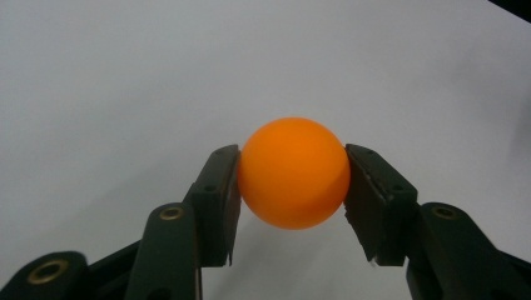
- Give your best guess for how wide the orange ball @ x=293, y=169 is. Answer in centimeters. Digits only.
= 3.4
